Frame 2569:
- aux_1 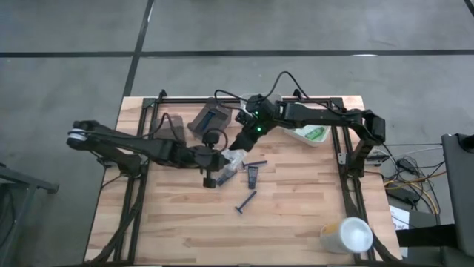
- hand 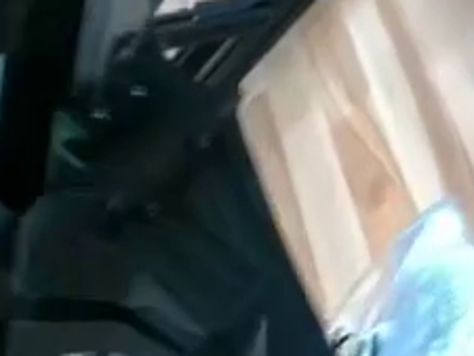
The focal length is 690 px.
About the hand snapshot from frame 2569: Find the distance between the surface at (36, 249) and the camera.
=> approx. 136 mm
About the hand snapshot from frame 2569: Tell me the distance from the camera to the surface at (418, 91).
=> approx. 419 mm
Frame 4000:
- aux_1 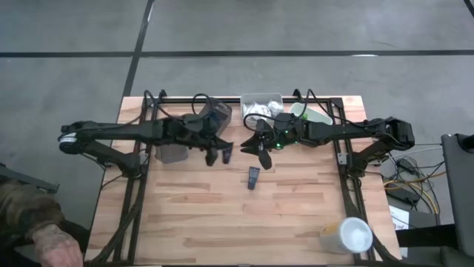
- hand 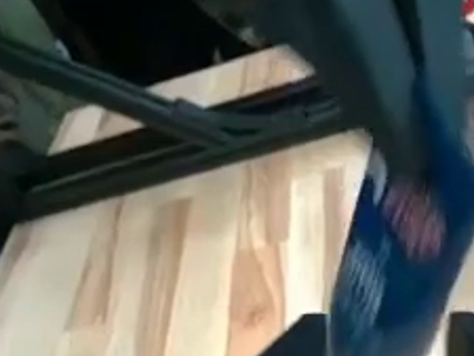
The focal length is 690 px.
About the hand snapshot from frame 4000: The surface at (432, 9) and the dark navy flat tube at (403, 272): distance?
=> approx. 54 mm
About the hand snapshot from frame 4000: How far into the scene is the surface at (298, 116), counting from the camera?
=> approx. 585 mm
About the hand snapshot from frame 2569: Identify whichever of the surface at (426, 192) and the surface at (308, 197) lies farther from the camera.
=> the surface at (308, 197)
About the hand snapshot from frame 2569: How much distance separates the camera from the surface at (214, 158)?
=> approx. 158 mm
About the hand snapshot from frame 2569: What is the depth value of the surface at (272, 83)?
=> approx. 551 mm
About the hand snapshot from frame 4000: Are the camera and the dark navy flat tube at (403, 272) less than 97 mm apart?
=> no
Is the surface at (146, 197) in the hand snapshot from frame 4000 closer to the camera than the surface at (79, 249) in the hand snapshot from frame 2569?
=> no
